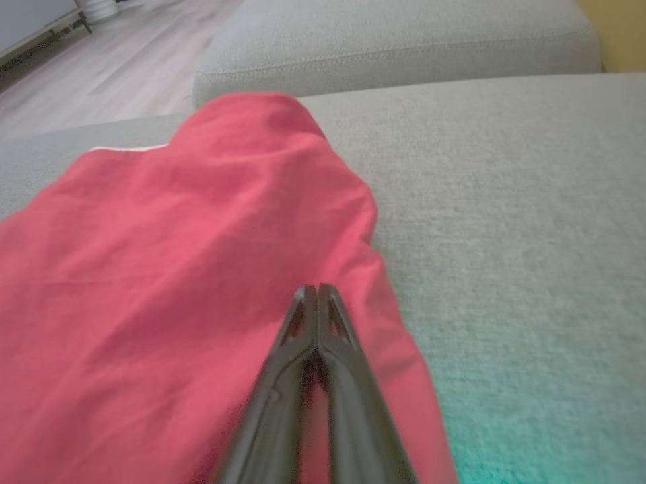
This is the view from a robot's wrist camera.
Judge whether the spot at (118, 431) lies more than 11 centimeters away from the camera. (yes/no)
no
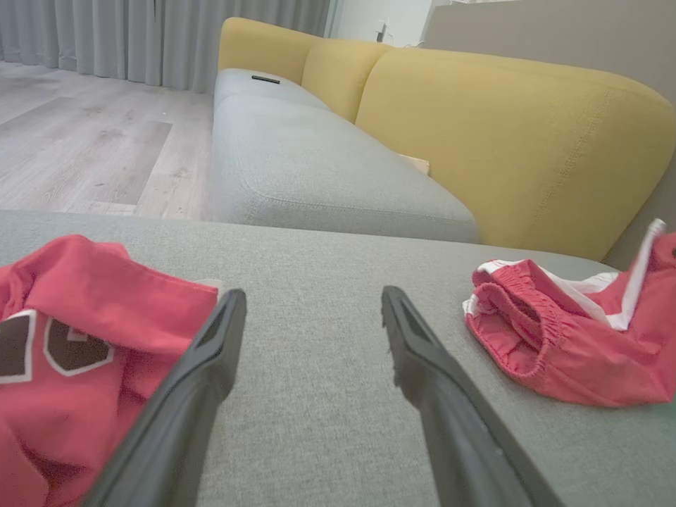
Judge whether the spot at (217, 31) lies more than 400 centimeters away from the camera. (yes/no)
no
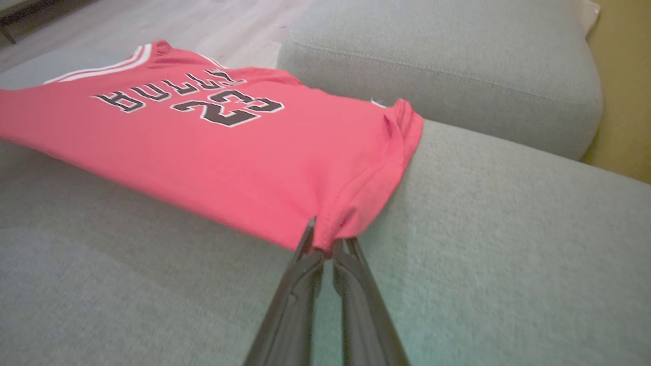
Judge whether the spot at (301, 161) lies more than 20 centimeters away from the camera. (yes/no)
no
